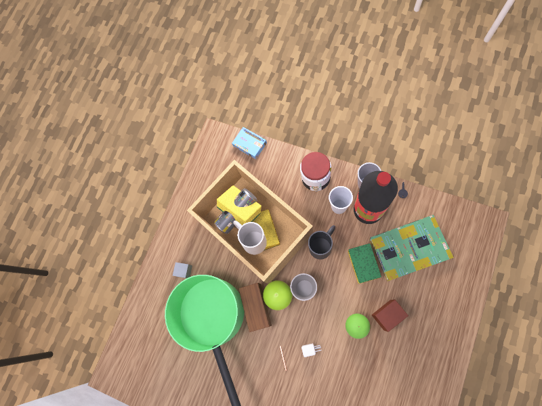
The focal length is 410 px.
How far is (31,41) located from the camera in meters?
2.338

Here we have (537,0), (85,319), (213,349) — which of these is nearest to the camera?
(213,349)

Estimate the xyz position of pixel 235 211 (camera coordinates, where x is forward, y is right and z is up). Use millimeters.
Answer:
(1122, -98, -23)

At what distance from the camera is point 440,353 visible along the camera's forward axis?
1097mm

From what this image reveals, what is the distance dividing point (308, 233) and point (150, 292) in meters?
0.519

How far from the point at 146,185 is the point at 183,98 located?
1.641 ft

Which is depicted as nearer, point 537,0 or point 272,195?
point 272,195

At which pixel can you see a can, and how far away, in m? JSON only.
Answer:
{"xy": [227, 217], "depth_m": 1.137}

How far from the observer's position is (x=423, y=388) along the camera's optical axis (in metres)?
1.080

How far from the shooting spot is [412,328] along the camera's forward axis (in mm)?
1120

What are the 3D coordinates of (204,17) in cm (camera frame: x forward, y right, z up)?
(224.0, -36.9, 102.7)

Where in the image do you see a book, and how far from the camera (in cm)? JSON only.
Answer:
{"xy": [410, 247], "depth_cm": 115.3}

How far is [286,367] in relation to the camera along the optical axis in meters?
1.131

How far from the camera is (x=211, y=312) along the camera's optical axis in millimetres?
1192

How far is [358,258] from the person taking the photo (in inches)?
45.31

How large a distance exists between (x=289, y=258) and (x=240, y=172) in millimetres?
297

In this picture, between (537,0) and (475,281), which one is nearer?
(475,281)

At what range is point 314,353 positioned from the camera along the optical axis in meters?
1.106

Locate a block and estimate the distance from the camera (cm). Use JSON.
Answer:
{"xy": [182, 270], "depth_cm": 119.6}

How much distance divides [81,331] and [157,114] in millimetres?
1123

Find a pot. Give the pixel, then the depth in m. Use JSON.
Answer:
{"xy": [206, 319], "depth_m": 1.188}
